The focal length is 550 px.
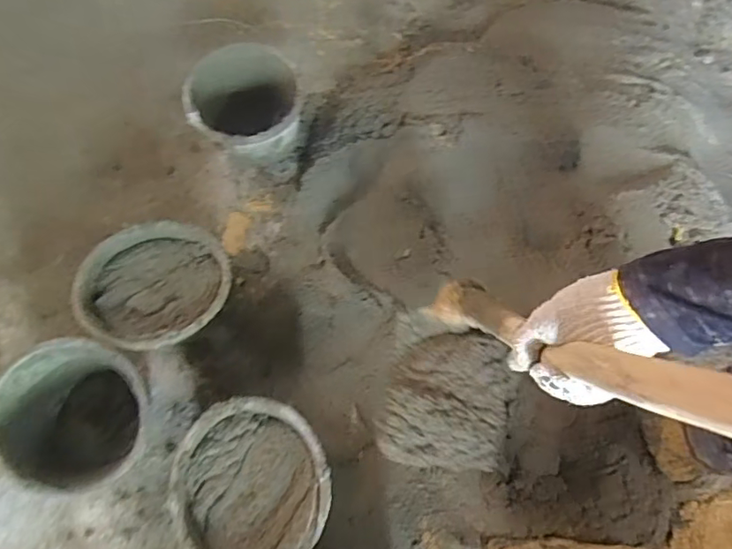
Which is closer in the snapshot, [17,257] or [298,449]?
[298,449]

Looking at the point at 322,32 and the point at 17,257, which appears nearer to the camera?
the point at 17,257

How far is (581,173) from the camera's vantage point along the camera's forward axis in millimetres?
1156

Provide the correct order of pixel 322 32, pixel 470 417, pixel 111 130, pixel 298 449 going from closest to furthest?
pixel 470 417
pixel 298 449
pixel 111 130
pixel 322 32

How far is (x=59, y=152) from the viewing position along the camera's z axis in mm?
1200

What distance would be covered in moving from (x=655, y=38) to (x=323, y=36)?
81.7 cm

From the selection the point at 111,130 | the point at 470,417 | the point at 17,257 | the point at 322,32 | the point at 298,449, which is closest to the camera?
the point at 470,417

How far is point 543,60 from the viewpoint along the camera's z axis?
4.135 ft

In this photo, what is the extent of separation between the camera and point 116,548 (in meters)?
0.922

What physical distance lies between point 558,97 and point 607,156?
6.45 inches

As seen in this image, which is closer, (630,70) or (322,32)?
(630,70)

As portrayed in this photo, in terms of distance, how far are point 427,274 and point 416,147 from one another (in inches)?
10.69

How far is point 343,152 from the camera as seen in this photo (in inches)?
46.05

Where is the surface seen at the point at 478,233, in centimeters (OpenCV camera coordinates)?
(23.7, -8.7, 116.1)

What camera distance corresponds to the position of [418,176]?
3.794 feet

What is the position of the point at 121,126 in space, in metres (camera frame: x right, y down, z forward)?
(-0.565, -0.341, 1.248)

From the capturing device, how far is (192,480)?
83.3cm

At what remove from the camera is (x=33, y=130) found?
119.3 cm

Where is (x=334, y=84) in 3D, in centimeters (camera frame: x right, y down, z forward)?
(-7.6, -45.3, 129.7)

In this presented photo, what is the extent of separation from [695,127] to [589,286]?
1.044 m

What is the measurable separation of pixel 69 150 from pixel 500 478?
3.683 ft

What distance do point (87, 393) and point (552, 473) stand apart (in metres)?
0.875

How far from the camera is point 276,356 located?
1048 mm
